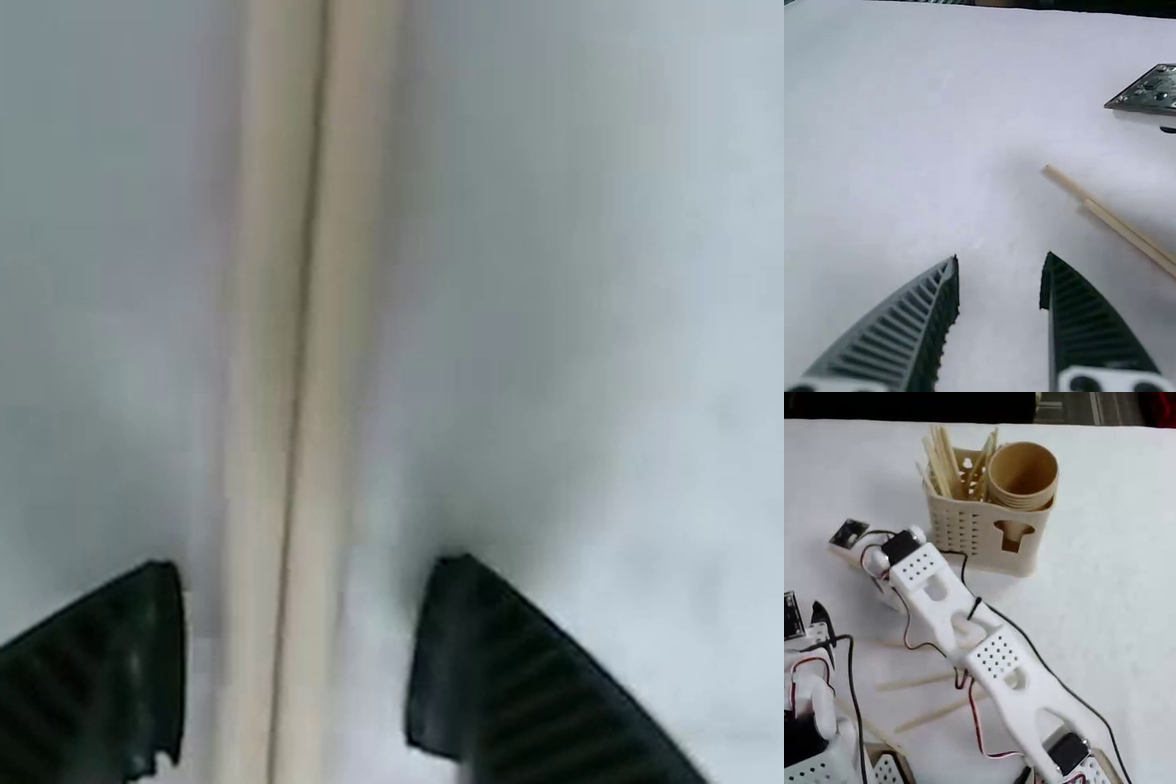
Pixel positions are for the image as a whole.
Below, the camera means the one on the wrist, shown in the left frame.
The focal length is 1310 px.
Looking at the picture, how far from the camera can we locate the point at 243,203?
10.7 cm

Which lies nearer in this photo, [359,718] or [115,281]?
[115,281]

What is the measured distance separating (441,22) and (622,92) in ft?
0.049

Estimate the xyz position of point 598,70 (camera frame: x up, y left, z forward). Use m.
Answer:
(0.024, -0.016, 0.103)

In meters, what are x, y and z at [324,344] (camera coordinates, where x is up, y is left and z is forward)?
(0.004, 0.006, 0.113)

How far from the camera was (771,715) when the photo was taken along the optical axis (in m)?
0.134

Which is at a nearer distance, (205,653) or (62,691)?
(62,691)

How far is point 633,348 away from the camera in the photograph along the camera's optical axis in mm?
114

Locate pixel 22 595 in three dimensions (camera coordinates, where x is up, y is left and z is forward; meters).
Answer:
(-0.020, 0.036, 0.124)

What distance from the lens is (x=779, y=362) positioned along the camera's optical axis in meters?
0.115

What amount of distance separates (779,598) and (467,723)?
3.6 cm

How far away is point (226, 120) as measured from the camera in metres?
0.104

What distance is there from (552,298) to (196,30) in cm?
3.6

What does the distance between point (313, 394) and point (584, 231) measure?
27 mm

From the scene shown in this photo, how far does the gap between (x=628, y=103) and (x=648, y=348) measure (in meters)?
0.021

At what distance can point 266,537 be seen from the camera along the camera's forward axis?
12.1 centimetres

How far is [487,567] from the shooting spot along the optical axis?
121 mm

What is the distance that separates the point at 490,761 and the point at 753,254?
0.046 metres

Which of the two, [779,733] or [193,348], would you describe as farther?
[779,733]

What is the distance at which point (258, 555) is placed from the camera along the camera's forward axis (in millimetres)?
122

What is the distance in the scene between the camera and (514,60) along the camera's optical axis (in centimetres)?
10.2
